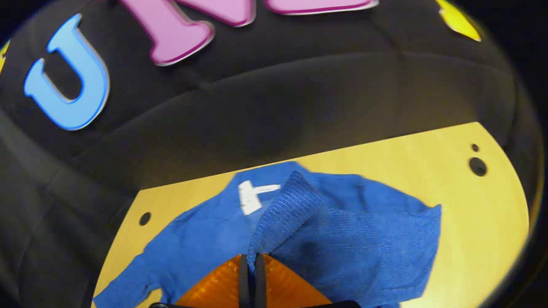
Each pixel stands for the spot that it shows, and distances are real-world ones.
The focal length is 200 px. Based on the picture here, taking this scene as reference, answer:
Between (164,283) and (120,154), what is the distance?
1.338 feet

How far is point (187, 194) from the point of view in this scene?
0.497 meters

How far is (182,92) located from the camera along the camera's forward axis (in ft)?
1.024

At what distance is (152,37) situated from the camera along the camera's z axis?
21.6cm

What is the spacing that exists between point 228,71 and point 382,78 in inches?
10.34

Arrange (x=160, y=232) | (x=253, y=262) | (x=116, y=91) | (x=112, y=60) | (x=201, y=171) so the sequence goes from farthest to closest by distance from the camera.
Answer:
(x=201, y=171) > (x=160, y=232) > (x=116, y=91) > (x=112, y=60) > (x=253, y=262)

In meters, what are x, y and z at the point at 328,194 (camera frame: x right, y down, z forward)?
(0.103, 0.083, 0.351)

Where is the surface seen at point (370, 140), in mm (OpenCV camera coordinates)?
(222, -40, 412)

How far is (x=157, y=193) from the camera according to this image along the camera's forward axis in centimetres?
55.4

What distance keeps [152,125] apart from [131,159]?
0.610 ft

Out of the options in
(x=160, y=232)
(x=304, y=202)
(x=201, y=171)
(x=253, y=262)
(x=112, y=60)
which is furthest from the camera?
(x=201, y=171)

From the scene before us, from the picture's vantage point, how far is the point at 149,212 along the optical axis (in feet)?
1.597

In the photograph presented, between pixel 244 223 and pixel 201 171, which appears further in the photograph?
pixel 201 171

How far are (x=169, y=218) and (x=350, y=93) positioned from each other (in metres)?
0.536

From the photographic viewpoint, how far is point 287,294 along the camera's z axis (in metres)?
0.072

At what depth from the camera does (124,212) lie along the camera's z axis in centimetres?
67.1

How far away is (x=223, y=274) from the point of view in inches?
3.55

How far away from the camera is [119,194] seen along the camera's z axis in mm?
617

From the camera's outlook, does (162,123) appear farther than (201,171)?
No

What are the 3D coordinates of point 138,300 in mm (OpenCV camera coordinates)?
(-281, 355, 226)

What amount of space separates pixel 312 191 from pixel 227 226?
0.902ft

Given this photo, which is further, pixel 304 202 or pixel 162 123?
pixel 162 123

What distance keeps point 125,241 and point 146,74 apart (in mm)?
535
